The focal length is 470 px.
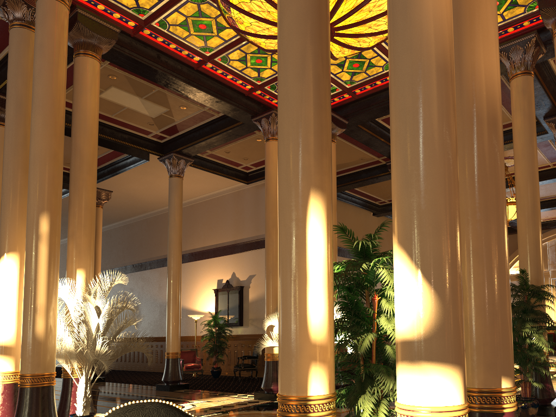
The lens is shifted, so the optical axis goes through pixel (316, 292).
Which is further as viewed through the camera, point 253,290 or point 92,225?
point 253,290

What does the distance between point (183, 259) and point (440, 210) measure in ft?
52.6

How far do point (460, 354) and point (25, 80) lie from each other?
260 inches

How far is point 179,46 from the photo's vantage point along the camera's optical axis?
26.2ft

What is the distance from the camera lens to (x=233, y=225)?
15.8m

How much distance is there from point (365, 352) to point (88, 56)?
6.27 m

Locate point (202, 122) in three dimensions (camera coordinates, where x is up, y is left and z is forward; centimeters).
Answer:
(390, 265, 1086)

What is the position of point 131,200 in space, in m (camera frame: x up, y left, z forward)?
(3.36, 6.78, 17.26)

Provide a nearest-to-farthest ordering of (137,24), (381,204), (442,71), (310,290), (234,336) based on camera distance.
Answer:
(442,71) → (310,290) → (137,24) → (234,336) → (381,204)

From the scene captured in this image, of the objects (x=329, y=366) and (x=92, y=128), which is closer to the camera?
(x=329, y=366)

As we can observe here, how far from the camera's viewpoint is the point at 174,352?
11.6 meters

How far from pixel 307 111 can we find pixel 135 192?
14942 millimetres

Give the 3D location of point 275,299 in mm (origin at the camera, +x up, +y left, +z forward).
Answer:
(-139, 801, 9568)

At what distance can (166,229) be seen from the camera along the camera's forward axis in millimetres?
18164

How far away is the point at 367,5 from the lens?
6.42 m

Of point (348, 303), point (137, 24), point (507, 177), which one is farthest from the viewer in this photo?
point (507, 177)

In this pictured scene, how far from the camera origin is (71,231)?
654 cm

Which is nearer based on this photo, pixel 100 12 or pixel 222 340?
pixel 100 12

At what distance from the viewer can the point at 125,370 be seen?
19346 mm

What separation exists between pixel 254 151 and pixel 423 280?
1118 cm

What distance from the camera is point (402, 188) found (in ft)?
7.94

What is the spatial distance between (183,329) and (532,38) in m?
13.7

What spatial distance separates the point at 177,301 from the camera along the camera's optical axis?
38.5 ft
